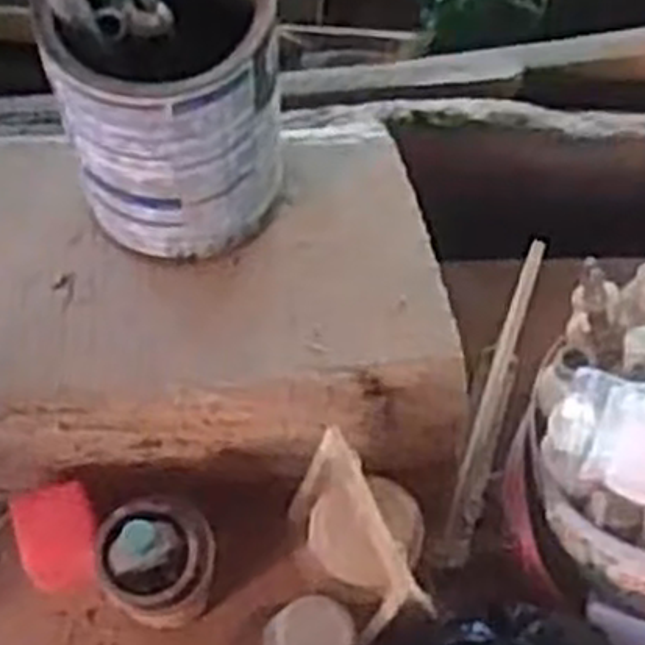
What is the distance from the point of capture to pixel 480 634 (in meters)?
0.68

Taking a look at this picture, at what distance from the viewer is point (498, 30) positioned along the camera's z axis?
5.345 ft

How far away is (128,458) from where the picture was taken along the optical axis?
72.0 cm

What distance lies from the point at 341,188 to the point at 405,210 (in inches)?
1.71

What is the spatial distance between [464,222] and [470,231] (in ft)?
0.03

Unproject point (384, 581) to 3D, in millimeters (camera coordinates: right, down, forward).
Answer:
(35, 147, 671)

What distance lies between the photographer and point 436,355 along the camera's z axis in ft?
2.31

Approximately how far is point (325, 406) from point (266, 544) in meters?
0.13

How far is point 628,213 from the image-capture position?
90.7cm

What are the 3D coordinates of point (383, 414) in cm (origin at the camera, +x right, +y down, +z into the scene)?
(3.7, 5.6, 72.0)

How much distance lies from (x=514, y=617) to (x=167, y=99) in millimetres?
355

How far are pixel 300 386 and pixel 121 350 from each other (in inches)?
4.38

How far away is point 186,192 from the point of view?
655mm

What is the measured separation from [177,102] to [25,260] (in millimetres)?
198

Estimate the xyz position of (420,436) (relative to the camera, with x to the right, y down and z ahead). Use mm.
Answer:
(63, 73, 761)

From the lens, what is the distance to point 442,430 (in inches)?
30.01

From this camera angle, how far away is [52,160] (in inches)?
29.69

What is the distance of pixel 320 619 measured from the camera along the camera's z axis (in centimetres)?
64.6
